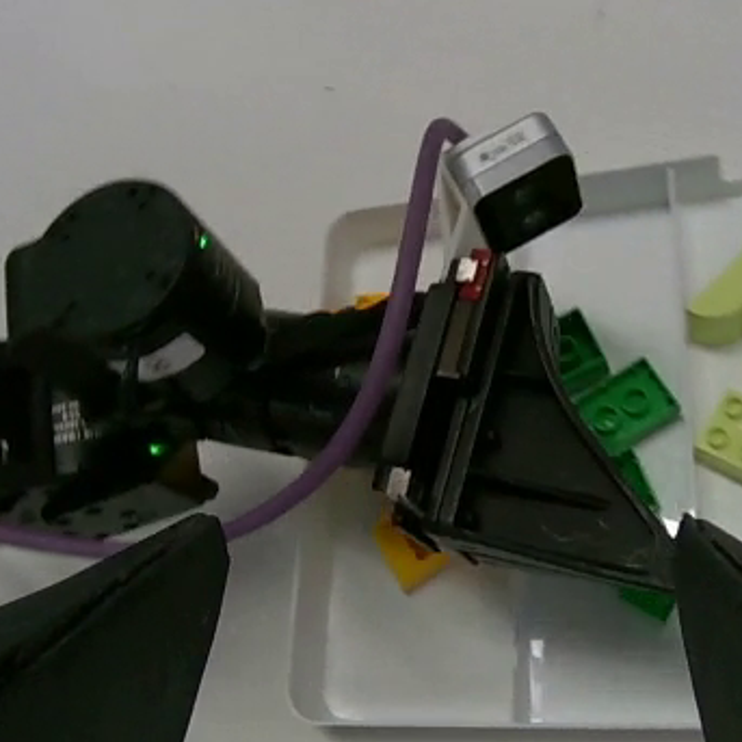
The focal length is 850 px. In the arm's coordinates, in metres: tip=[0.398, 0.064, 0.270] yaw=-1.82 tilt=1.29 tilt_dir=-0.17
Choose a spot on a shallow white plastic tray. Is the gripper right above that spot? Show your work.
Shallow white plastic tray: pixel (487, 647)
Going straight down, the gripper lands at: (620, 689)
Error right in the picture ≈ -0.060 m
Error up in the picture ≈ 0.020 m
Picture right, in the arm's axes = (cos(yaw), sin(yaw)) = (cos(-1.82), sin(-1.82)) = (-0.247, -0.969)
Picture up, in the arm's axes = (-sin(yaw), cos(yaw)) = (0.969, -0.247)
Move = error right × picture right + error up × picture up = -0.060 × (-0.247, -0.969) + 0.020 × (0.969, -0.247) = (0.034, 0.053) m
Goal = tip + move = (0.398, 0.064) + (0.034, 0.053) = (0.432, 0.117) m
Distance to move = √(0.034² + 0.053²) = 0.063 m
Lined up (within 0.02 m)? 0.063 ≥ 0.02, so no
